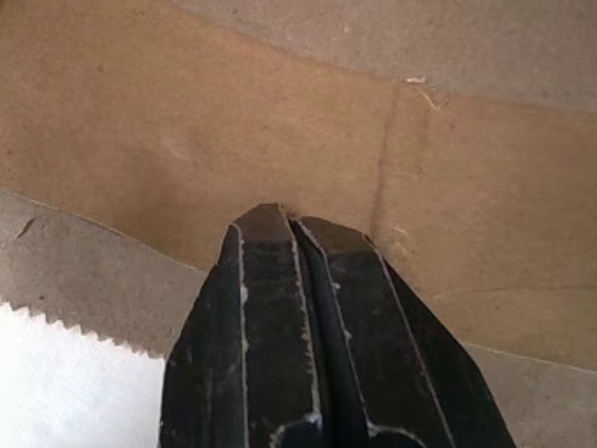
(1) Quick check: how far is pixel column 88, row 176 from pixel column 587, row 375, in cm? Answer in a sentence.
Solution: The direct distance between pixel column 88, row 176 and pixel column 587, row 375 works out to 7.6 cm.
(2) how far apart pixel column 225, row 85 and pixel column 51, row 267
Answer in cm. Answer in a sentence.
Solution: Pixel column 225, row 85 and pixel column 51, row 267 sit about 4.0 cm from each other.
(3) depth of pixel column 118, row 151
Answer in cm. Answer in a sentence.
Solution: Measured from the camera, pixel column 118, row 151 is 10.3 cm away.
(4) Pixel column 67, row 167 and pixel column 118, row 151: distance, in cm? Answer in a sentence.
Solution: The straight-line distance between pixel column 67, row 167 and pixel column 118, row 151 is 0.8 cm.
